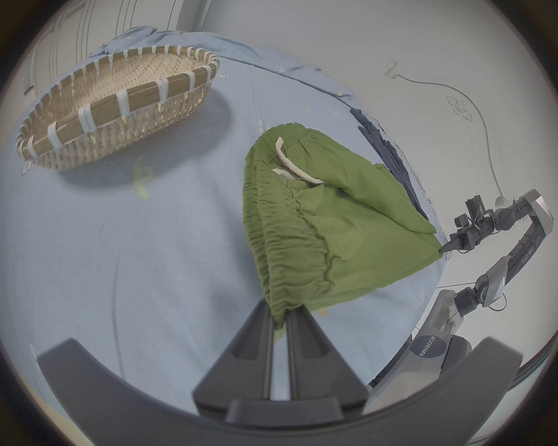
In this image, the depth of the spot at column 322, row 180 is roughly 16.4 cm.
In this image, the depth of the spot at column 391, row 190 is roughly 18.5 cm.
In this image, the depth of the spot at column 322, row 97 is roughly 50.8 cm.
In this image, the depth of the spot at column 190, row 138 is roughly 15.0 cm.
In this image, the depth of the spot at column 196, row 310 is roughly 9.2 cm.
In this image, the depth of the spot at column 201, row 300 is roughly 9.7 cm.
